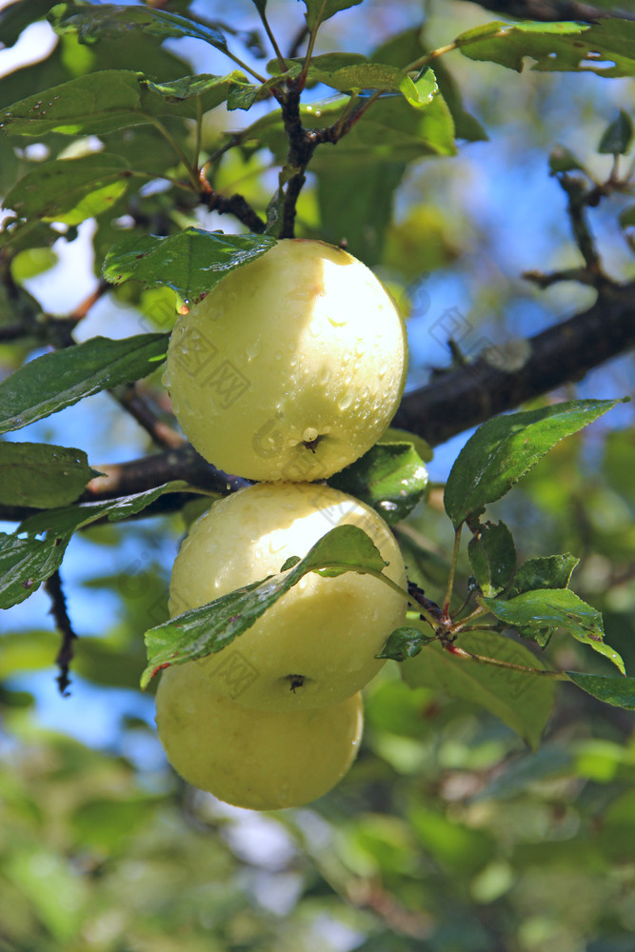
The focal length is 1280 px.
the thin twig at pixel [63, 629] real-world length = 5 centimetres
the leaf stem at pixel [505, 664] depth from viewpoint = 36 centimetres
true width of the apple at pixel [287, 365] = 7 centimetres
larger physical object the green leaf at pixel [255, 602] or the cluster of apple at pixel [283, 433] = the cluster of apple
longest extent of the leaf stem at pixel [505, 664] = 4 centimetres
